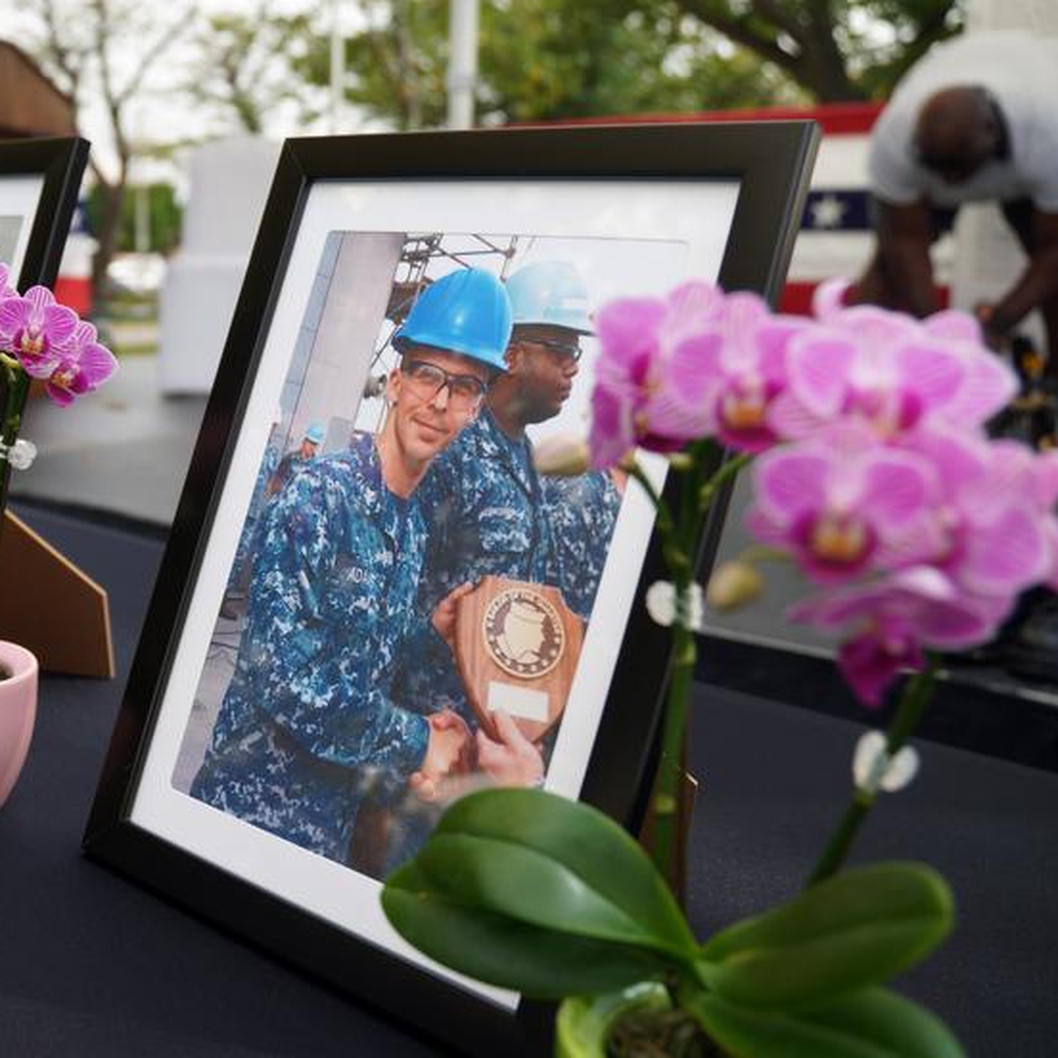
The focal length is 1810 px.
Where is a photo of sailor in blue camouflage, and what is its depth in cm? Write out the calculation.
Location: (391, 543)
Edge pixels: (299, 842), (489, 238)
Span in the image = sqrt((489 - 299)**2 + (842 - 238)**2) = 633 px
Actual span ~ 28.4 cm
Distance = focal length * actual span / span in the image = 1810 * 28.4 / 633 = 81.2 cm
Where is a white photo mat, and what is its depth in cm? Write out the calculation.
Location: (625, 552)
Edge pixels: (252, 880), (568, 184)
Span in the image = sqrt((568 - 252)**2 + (880 - 184)**2) = 764 px
Actual span ~ 33.9 cm
Distance = focal length * actual span / span in the image = 1810 * 33.9 / 764 = 80.3 cm
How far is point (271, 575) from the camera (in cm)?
85.0
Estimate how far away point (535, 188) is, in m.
0.81
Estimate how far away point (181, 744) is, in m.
0.86
